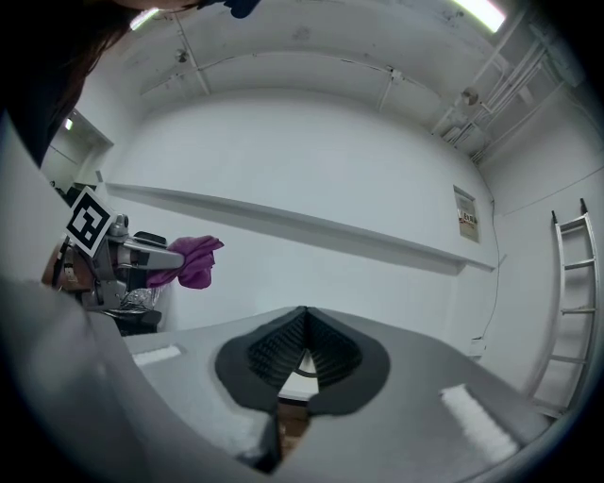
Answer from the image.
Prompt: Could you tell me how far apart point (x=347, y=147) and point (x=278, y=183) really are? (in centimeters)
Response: 56.2cm or so.

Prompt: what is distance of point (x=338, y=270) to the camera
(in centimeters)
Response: Point (x=338, y=270) sits about 88.6cm away.

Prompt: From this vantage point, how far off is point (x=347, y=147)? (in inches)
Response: That's 34.9in.

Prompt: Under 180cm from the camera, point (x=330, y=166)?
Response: yes

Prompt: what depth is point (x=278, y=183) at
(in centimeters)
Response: I'd estimate 80.4cm.

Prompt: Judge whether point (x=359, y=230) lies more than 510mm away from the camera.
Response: yes

